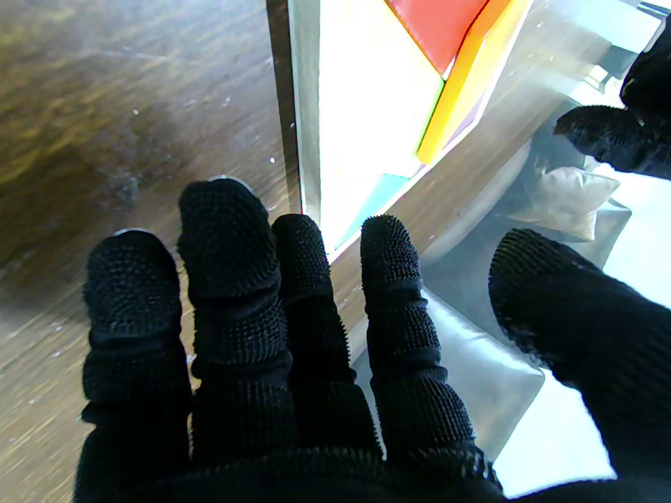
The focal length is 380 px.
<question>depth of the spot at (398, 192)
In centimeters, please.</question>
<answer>23.1cm</answer>
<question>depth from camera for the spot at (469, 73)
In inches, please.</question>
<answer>7.0in</answer>
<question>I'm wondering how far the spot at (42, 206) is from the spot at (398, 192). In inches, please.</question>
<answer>7.3in</answer>
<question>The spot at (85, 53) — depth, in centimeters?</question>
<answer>6.4cm</answer>
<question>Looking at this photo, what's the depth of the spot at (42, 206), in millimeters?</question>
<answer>74mm</answer>
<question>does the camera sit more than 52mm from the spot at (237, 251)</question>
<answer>yes</answer>
